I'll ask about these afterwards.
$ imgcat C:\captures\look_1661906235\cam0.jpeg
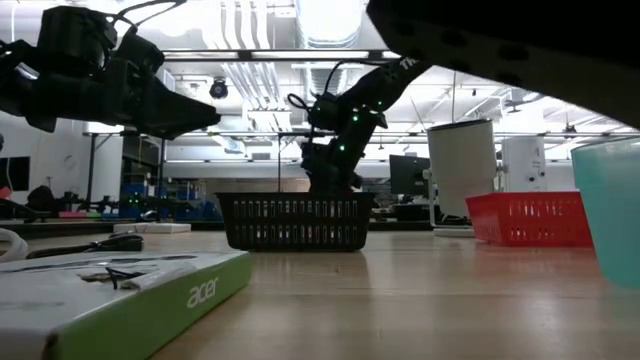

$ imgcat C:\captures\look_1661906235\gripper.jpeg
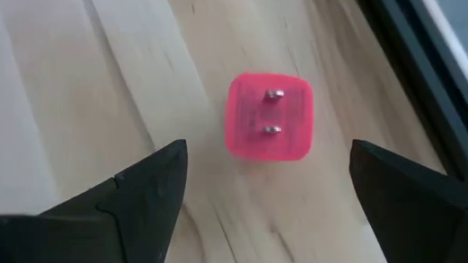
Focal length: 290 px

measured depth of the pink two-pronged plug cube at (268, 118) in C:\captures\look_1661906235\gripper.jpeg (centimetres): 11.3
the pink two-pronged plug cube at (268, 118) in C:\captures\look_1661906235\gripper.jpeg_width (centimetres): 3.4
